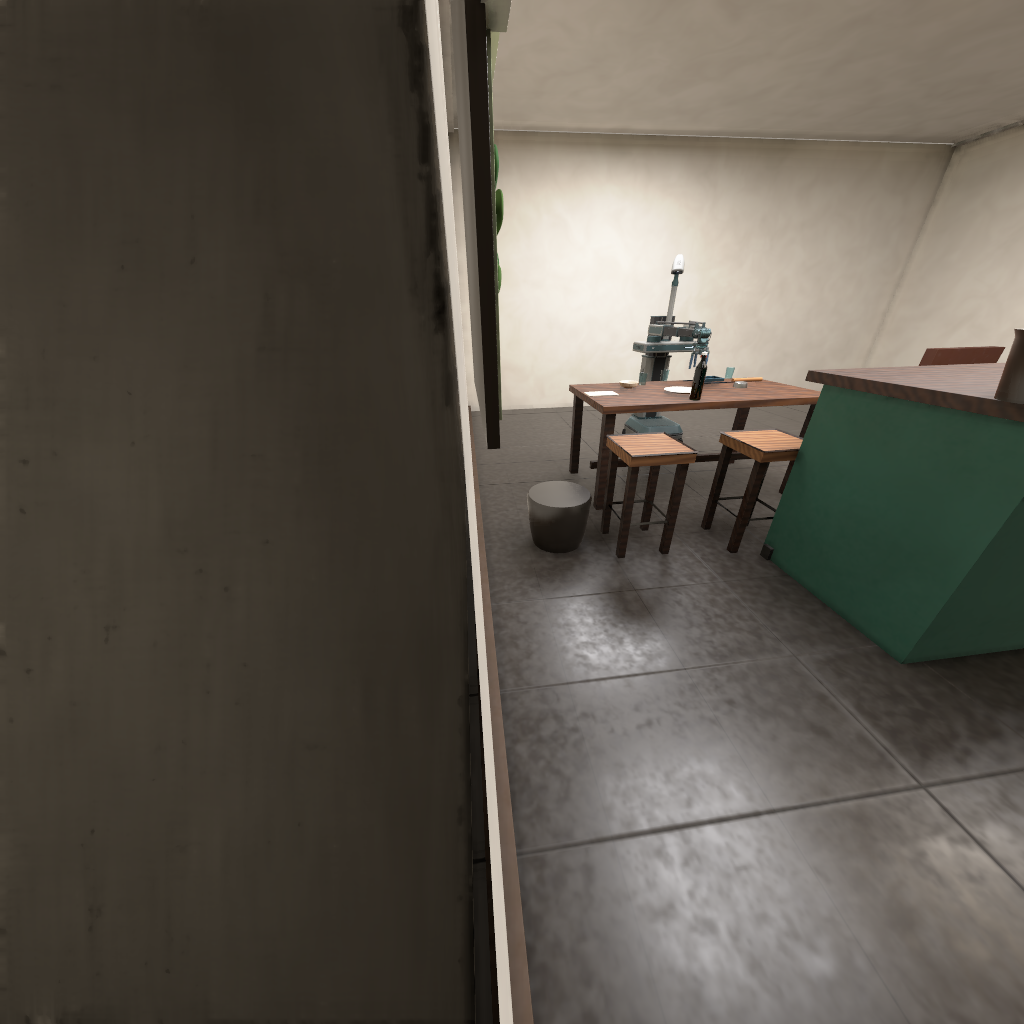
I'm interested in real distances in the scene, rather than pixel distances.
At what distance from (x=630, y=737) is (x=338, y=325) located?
148.3 centimetres

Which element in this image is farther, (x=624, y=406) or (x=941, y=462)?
(x=624, y=406)

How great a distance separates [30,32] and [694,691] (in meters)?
1.772

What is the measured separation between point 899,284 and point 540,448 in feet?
20.952

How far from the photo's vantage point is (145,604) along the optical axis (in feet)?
0.286

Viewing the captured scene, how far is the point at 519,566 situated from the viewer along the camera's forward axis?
84.80 inches

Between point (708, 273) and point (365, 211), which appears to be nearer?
point (365, 211)

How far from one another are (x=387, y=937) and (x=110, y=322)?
369 mm

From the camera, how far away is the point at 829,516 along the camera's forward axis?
1.780 metres

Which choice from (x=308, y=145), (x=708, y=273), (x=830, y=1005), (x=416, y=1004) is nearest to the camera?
(x=308, y=145)

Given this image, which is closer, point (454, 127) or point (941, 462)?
point (941, 462)

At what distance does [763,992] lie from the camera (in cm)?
79.6

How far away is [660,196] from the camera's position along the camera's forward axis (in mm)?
4657

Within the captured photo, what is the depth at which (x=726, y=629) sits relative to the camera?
1.702 m

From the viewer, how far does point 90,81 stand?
83 mm

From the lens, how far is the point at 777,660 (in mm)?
1547

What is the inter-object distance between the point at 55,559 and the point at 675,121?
245.36 inches

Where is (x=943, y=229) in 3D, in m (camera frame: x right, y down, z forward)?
(5.911, -3.870, 4.972)

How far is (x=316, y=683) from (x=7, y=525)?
0.134 meters

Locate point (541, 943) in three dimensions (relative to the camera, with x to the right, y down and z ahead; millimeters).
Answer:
(70, 1026, 863)

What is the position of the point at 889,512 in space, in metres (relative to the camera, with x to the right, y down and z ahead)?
(1.581, 0.002, 1.521)

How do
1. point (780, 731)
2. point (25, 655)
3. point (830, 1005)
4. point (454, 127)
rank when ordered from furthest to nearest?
1. point (454, 127)
2. point (780, 731)
3. point (830, 1005)
4. point (25, 655)

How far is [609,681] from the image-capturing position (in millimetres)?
1472
